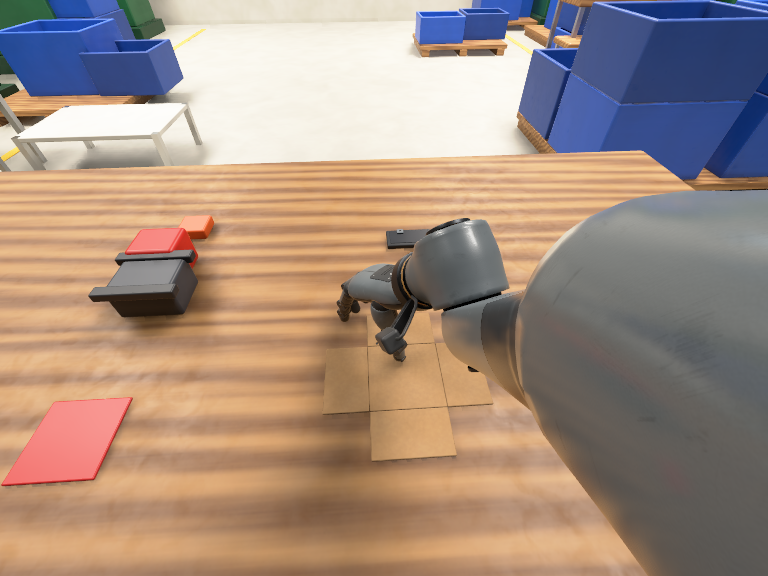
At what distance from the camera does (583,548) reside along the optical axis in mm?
349

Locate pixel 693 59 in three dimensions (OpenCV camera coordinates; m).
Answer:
(1.485, -1.097, 1.691)

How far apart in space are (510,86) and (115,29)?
4.097 meters

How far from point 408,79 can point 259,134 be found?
6.819 feet

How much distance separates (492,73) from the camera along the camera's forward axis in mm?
4279

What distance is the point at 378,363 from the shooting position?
0.497 meters

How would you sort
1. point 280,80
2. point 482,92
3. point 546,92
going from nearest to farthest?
point 546,92, point 482,92, point 280,80

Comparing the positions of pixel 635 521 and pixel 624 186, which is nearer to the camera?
pixel 635 521

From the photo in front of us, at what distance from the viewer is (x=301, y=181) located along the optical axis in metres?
0.869

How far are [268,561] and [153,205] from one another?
2.490 feet

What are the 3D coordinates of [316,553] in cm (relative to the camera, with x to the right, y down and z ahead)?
(-6.7, 26.2, 34.7)

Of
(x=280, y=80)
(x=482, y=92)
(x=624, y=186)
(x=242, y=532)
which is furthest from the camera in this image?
(x=280, y=80)

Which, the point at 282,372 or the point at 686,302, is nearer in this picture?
the point at 686,302

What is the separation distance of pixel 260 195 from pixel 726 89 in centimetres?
239.4

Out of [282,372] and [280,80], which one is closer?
[282,372]

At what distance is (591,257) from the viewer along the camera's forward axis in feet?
0.242

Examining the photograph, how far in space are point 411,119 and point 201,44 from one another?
444.3cm

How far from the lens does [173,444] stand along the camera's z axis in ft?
1.386

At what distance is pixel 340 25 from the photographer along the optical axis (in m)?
6.560

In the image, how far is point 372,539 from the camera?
35.5cm

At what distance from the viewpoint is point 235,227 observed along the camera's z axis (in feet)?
2.408

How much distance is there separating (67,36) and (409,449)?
14.732 feet

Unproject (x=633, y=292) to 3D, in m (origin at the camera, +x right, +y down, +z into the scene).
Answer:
(0.041, 0.001, 0.057)
